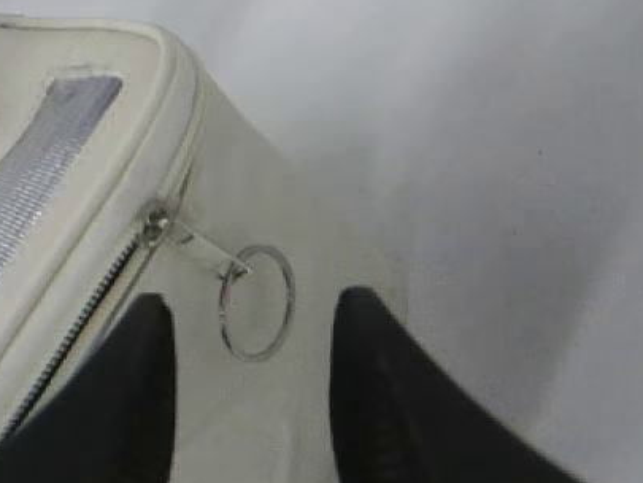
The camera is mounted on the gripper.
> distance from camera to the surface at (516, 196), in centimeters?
The camera is 28 centimeters from the surface at (516, 196).
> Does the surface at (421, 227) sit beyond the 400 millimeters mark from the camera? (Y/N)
N.
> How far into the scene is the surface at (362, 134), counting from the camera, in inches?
About 13 inches.
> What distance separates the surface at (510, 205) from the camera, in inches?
Roughly 11 inches from the viewpoint.
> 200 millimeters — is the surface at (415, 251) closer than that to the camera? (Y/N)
N.
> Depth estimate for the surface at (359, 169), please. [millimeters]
Roughly 313 millimeters from the viewpoint.
